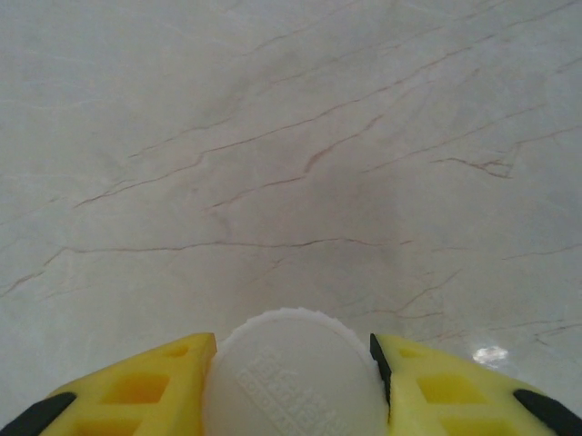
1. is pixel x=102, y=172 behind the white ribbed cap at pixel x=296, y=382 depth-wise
yes
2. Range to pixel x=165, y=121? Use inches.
5
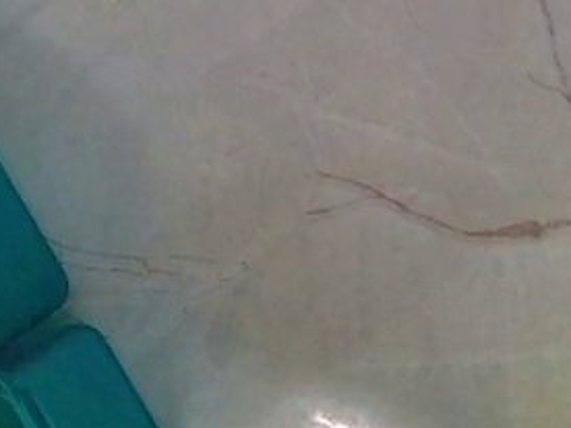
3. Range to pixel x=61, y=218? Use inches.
4
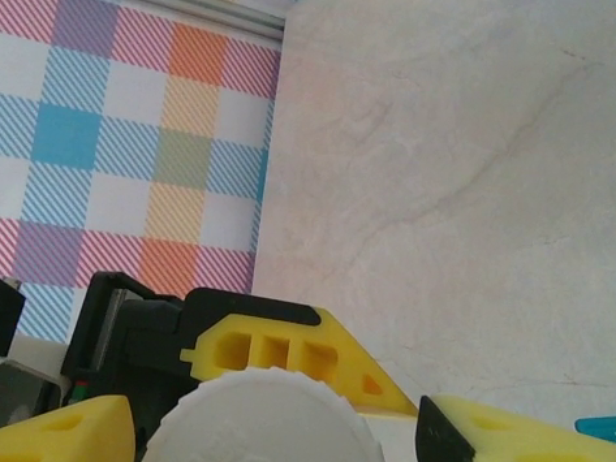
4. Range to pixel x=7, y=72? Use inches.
27
